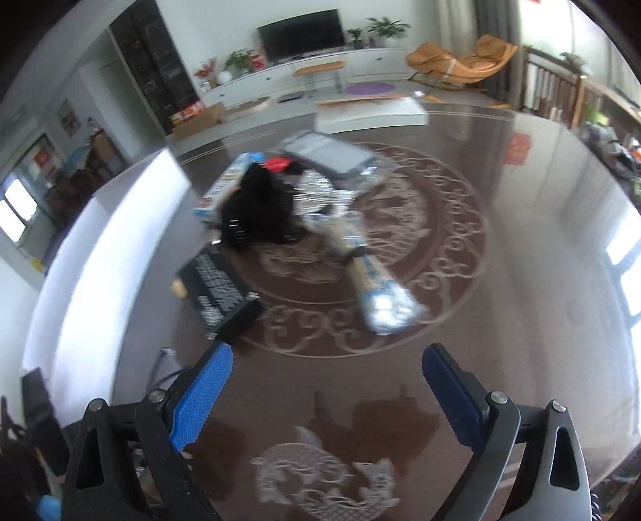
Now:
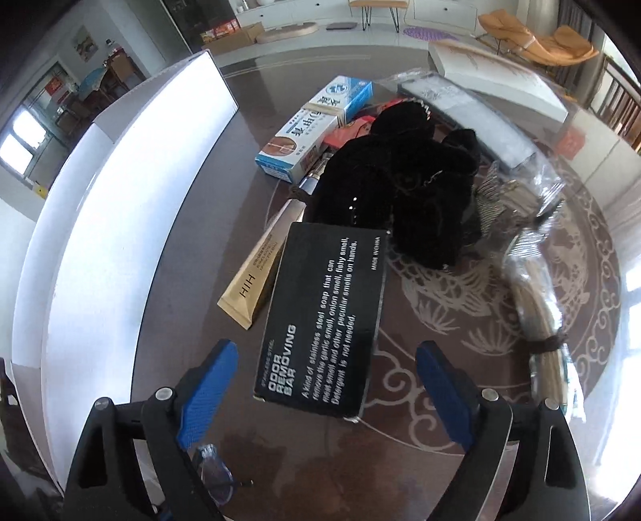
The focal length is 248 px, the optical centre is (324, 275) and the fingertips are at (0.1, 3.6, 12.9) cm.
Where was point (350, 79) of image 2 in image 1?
[248, 154]
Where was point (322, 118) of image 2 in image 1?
[229, 182]
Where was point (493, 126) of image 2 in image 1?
[338, 153]
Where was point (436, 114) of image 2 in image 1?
[300, 159]
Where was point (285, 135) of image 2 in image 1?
[208, 196]
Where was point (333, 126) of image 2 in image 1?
[234, 185]
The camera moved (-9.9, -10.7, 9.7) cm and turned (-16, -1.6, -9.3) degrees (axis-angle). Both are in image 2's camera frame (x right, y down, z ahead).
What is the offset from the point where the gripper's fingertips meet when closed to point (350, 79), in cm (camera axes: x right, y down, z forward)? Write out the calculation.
In image 1: (248, 154)
Lens distortion: too large to triangulate
Depth by eye ≈ 18.8 cm
Right of the camera ≈ 2.6 cm
Down from the camera ≈ -19.4 cm
From the fingertips = (right, down, depth) - fingertips = (2.6, -19.4, 18.8) - (0.1, 3.6, 12.9) = (2.5, -23.0, 5.9) cm
If I closed now, would that point be between the fingertips? no
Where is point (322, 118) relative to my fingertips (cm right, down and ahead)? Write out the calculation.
In image 1: (229, 182)
Lens distortion: too large to triangulate
Depth by eye ≈ 17.6 cm
Right of the camera ≈ -0.2 cm
Down from the camera ≈ -13.0 cm
From the fingertips = (right, down, depth) - fingertips = (-0.2, -13.0, 17.6) - (0.1, 3.6, 12.9) = (-0.3, -16.6, 4.7) cm
If I closed now, would that point be between the fingertips? no
